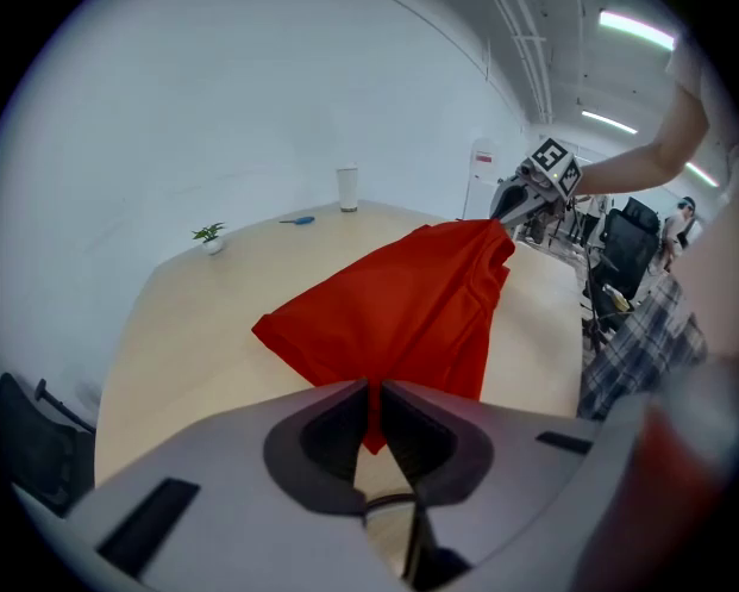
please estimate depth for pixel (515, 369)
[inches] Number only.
6.2
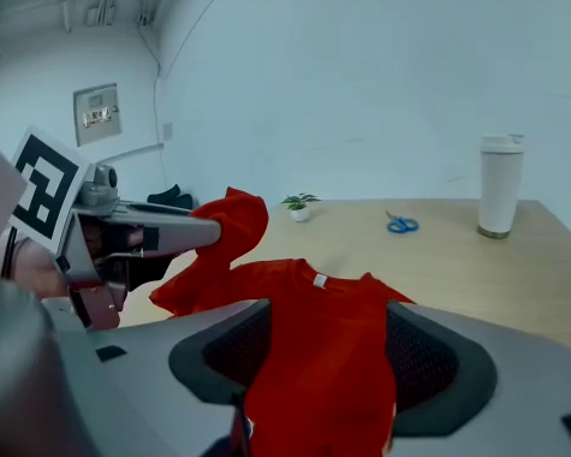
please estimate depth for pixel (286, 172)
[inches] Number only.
32.2
